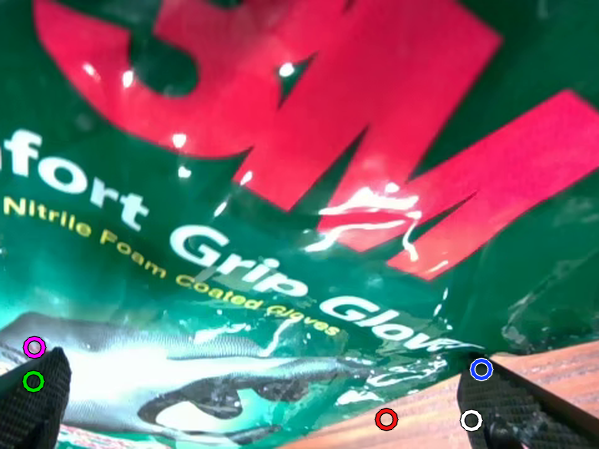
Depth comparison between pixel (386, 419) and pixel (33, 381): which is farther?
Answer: pixel (386, 419)
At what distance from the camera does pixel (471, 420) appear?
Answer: 9.4 cm
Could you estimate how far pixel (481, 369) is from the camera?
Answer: 9.0 cm
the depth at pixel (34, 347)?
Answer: 10.9 cm
